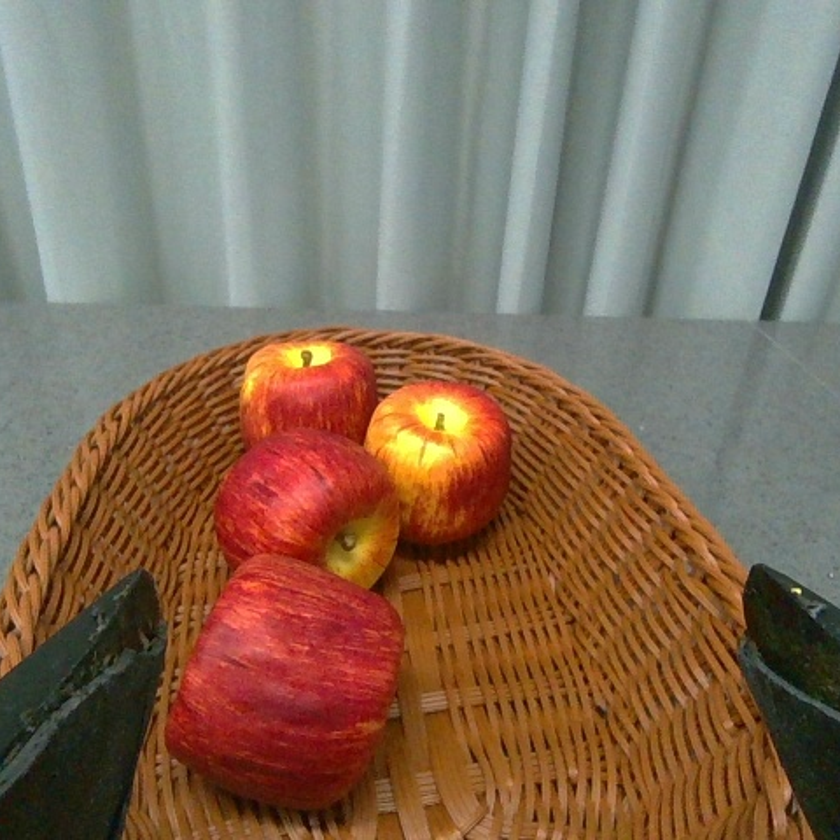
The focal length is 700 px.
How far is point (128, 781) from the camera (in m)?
0.089
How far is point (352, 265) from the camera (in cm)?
63.7
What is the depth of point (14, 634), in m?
0.204
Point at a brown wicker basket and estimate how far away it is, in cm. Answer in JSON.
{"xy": [573, 704], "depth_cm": 25.1}
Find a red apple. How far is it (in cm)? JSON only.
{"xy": [440, 436], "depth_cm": 29.2}
